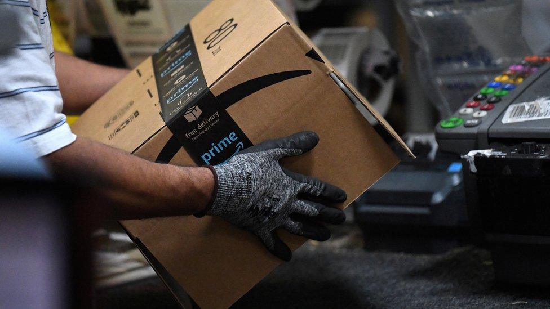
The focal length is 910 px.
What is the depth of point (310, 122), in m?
1.300
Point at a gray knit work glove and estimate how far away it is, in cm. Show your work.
Position in the image: (275, 193)
Endpoints: (213, 169), (345, 219)
Size in the image = √((345 - 213)² + (219 - 169)²) = 141 px
True size ≈ 20.0 cm
Distance = focal length × true size / size in the image = 910 × 20.0 / 141 = 129.1 cm
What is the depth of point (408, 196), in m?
1.548
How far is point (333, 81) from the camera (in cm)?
127.5
